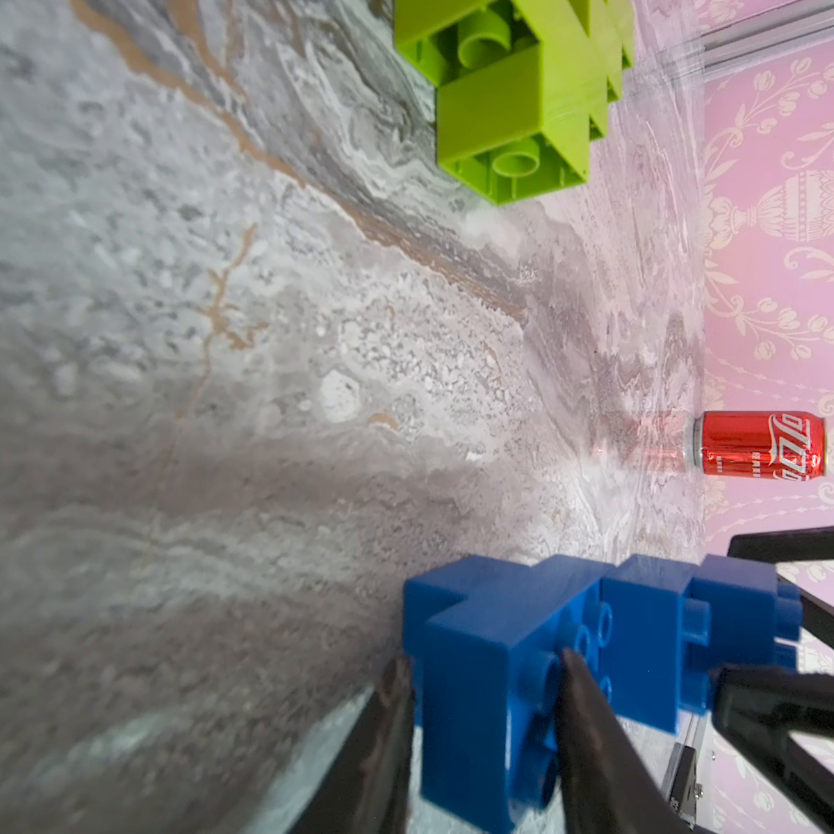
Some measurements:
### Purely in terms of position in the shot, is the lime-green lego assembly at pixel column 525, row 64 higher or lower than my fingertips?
higher

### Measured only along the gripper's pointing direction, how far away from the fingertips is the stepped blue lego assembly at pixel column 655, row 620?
~1.7 cm

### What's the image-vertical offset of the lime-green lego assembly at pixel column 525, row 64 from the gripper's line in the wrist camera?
up by 10.6 cm

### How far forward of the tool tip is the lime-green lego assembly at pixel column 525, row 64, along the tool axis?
~7.0 cm

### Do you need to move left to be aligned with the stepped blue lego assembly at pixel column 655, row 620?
nope

